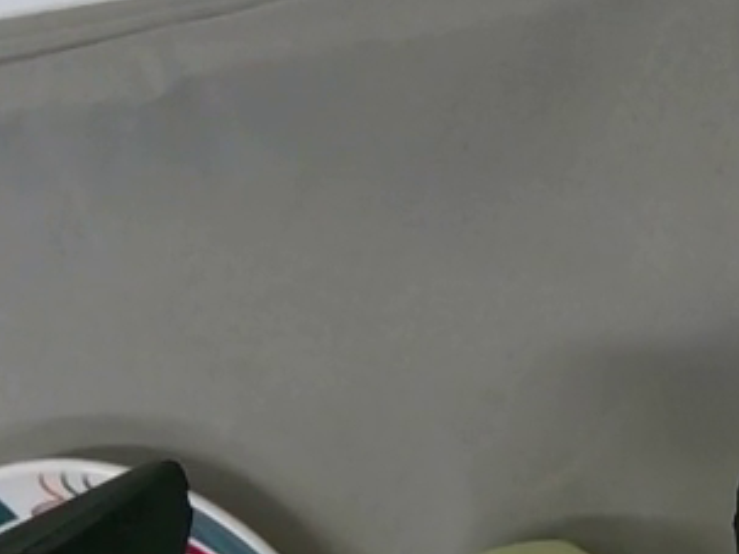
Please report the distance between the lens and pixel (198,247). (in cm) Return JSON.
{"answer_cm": 31.4}
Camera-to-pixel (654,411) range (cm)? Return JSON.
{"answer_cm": 26.5}
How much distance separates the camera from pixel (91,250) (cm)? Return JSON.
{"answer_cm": 32.7}
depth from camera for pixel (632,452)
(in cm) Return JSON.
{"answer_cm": 26.9}
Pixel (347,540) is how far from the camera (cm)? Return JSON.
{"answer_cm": 30.2}
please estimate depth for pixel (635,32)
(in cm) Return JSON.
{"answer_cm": 25.6}
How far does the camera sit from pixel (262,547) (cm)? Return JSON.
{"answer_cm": 29.1}
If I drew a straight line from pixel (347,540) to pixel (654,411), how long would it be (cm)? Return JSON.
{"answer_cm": 10.6}
